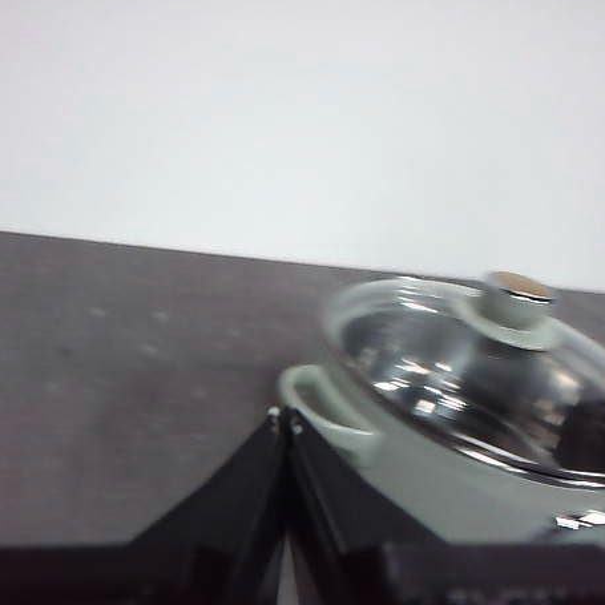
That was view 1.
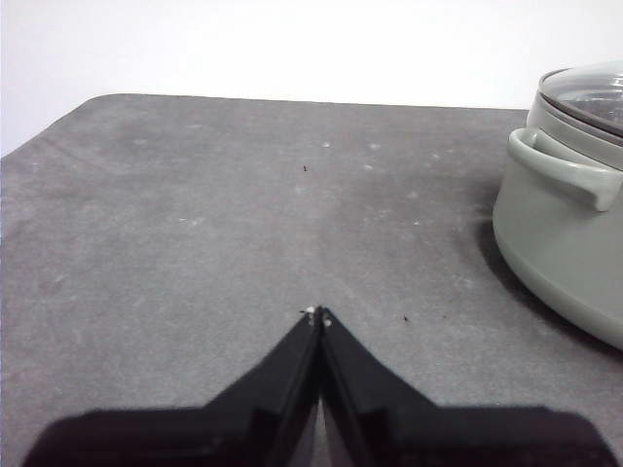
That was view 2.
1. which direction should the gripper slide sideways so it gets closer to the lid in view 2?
Right
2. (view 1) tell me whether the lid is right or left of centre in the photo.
Right
